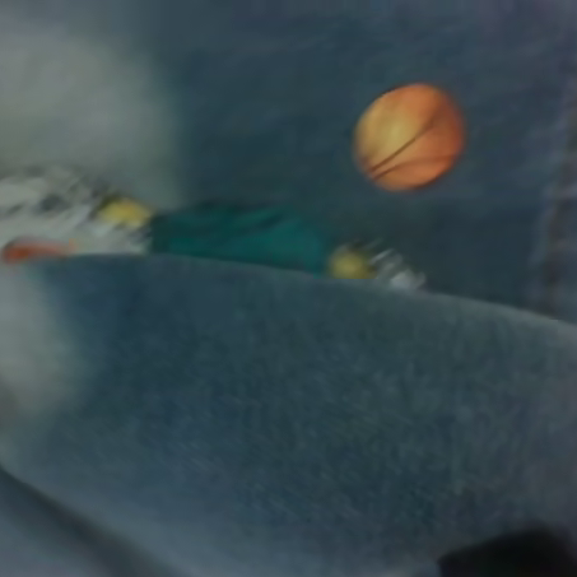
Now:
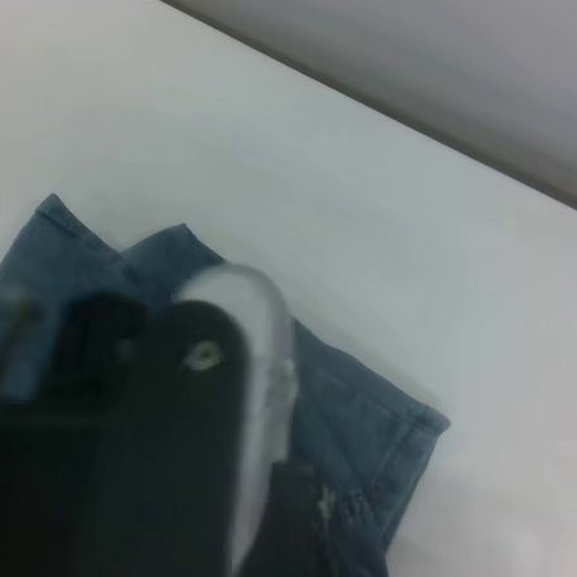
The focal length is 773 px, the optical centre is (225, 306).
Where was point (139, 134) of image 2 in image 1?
out of view
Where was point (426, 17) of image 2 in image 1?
out of view
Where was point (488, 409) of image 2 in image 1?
out of view
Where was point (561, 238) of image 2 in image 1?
out of view
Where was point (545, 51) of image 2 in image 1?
out of view
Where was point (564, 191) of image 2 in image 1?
out of view
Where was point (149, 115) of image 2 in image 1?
out of view
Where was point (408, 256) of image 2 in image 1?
out of view
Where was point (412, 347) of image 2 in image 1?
out of view
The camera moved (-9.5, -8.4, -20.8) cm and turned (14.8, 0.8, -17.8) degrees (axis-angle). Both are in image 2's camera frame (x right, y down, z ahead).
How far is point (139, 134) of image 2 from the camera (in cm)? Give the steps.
Match in image 1: out of view, so can't triangulate
Depth by eye ~ 50.1 cm
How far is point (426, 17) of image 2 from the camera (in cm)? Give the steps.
Match in image 1: out of view, so can't triangulate
Depth by eye ~ 49.9 cm
